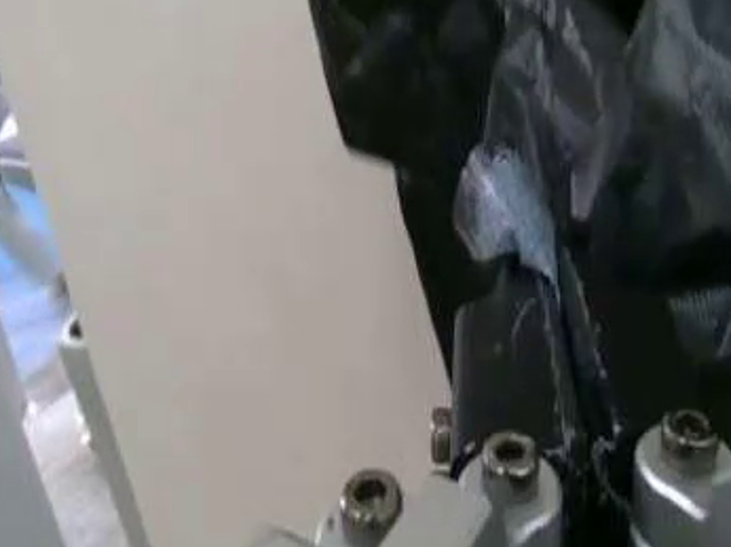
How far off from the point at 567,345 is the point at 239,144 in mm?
311

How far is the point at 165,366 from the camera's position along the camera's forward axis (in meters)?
0.519

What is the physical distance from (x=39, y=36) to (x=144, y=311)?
6.05 inches

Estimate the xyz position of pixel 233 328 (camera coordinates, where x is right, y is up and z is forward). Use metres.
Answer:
(-0.082, -0.026, 0.454)

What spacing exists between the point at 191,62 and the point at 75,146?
0.481 feet

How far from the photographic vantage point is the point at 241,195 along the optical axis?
0.412m

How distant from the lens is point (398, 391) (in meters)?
0.377

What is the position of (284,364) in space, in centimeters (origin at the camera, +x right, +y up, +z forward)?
(-4.8, -4.2, 43.3)

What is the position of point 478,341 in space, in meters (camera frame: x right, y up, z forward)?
(0.020, -0.009, 0.117)

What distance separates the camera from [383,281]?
14.19 inches

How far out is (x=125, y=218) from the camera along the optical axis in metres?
0.497

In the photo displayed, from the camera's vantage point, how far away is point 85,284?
55.8 cm

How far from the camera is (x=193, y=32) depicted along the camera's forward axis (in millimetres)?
397

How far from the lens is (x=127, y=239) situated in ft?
1.648

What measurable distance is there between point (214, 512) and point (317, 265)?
0.219m

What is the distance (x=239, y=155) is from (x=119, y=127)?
0.363ft

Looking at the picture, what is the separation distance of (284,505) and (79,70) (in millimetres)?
253

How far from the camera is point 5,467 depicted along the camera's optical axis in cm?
113.6
